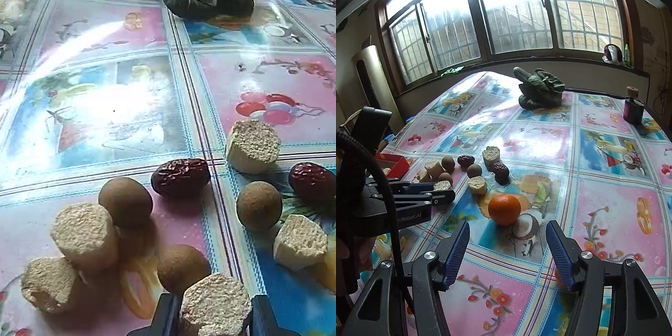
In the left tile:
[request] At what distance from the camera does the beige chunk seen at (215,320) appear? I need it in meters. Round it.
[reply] approx. 0.10 m
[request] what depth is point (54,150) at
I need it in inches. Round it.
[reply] approx. 8 in
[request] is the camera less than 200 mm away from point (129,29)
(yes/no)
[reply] no
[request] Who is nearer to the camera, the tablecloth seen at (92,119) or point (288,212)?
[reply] point (288,212)
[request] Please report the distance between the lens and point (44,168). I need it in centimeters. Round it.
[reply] approx. 19 cm
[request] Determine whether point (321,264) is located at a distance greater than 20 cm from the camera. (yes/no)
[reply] no
